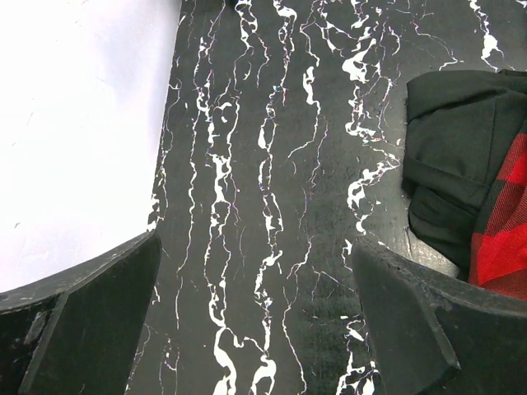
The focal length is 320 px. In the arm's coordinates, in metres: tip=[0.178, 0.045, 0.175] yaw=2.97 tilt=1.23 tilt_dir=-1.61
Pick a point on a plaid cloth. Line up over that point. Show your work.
Plaid cloth: at (498, 248)
Where the gripper would land: (319, 277)
Error right in the image ~ 0.127 m
Error up in the image ~ 0.008 m
Image right, in the arm's axes = (cos(yaw), sin(yaw)) = (cos(2.97), sin(2.97)) = (-0.985, 0.171)
Image up, in the arm's axes = (-sin(yaw), cos(yaw)) = (-0.171, -0.985)
Move = error right * image right + error up * image up = 0.127 * (-0.985, 0.171) + 0.008 * (-0.171, -0.985) = (-0.126, 0.014) m
New position = tip + move = (0.178, 0.045) + (-0.126, 0.014) = (0.052, 0.059) m
Distance to move = sqrt((-0.126)**2 + 0.014**2) = 0.127 m
Lined up already (within 0.02 m)? 0.127 >= 0.02, so no
